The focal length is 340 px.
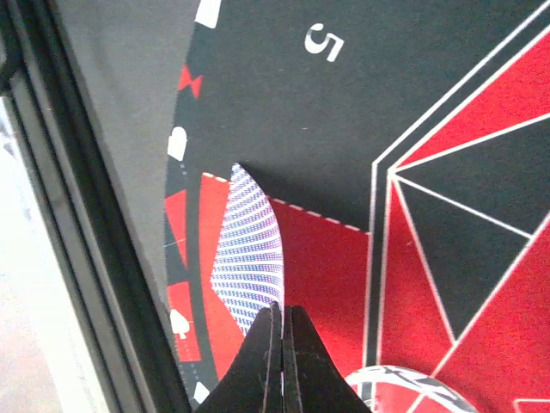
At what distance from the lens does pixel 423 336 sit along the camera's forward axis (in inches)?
4.40

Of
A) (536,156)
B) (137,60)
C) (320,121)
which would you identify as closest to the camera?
(536,156)

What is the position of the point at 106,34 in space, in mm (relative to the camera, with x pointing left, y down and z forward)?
(88, -91, 176)

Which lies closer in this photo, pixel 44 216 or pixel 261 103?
pixel 261 103

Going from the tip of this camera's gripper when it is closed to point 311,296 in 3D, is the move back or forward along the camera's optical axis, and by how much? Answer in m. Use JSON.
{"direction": "forward", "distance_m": 0.037}

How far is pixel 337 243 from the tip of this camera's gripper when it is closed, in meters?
0.040

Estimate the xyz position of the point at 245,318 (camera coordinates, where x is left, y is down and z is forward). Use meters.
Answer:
(0.010, 0.042, 0.128)

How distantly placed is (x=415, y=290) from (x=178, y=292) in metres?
0.118

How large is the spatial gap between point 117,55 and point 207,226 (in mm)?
103

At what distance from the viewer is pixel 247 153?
138mm

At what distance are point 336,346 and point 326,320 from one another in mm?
11

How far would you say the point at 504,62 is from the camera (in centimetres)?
8.8

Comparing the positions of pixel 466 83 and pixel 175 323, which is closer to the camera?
pixel 466 83

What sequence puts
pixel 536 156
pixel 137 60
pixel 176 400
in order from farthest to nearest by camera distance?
pixel 176 400, pixel 137 60, pixel 536 156

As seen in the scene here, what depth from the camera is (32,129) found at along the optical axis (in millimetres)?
232

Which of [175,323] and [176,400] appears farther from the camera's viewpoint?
[176,400]

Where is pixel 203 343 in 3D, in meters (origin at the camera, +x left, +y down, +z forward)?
(0.035, 0.070, 0.173)

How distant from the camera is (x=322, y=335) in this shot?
133 mm

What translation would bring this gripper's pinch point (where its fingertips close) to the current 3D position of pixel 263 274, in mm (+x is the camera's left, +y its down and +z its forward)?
(5, -11, 16)

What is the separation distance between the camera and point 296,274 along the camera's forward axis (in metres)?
0.134

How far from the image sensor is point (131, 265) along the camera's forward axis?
208mm

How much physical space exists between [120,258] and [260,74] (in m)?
0.149

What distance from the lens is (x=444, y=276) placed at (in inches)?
4.14

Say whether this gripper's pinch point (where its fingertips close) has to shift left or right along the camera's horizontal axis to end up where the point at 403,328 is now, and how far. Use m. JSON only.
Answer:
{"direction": "right", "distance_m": 0.043}

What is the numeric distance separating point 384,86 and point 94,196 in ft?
0.611

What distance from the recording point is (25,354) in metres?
0.307

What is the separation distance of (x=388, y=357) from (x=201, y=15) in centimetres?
15.2
